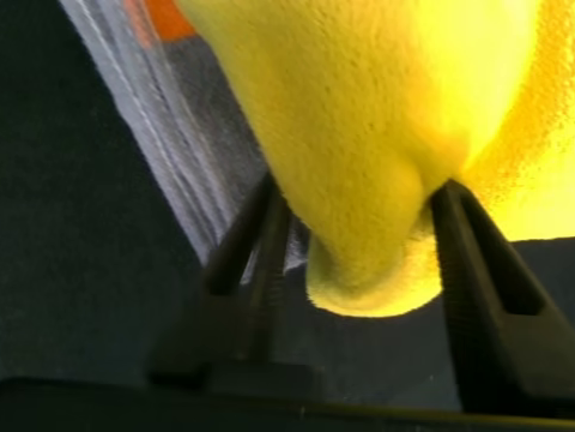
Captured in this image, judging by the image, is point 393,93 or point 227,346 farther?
point 393,93

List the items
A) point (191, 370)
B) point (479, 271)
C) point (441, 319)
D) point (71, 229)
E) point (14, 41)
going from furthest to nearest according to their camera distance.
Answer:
point (441, 319), point (71, 229), point (14, 41), point (479, 271), point (191, 370)

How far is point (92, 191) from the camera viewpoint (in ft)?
0.485

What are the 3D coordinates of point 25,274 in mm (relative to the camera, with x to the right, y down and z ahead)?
(-94, 21, 146)

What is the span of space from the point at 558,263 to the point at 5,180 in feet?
1.207

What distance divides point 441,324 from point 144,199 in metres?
0.209

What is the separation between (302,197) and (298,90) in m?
0.029

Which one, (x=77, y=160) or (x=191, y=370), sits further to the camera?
(x=77, y=160)

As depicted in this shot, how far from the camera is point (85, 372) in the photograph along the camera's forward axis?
165mm

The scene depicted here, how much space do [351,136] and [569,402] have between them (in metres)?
0.074

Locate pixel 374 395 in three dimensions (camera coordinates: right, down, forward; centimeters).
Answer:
(5.7, 11.6, 24.7)

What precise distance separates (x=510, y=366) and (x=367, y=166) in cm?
5.9

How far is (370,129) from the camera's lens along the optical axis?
10.2 cm

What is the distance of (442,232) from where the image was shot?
10.9cm

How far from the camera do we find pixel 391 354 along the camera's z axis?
24.4 centimetres

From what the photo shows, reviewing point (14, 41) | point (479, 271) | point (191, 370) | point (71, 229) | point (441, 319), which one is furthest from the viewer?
point (441, 319)

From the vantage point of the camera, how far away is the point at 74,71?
0.446 feet

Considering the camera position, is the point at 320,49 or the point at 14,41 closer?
the point at 320,49

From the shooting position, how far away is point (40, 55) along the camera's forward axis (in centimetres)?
13.1

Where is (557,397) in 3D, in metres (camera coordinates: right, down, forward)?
(0.048, 0.033, 0.065)

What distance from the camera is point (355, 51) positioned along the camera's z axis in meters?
0.093

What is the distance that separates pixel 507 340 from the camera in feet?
0.247
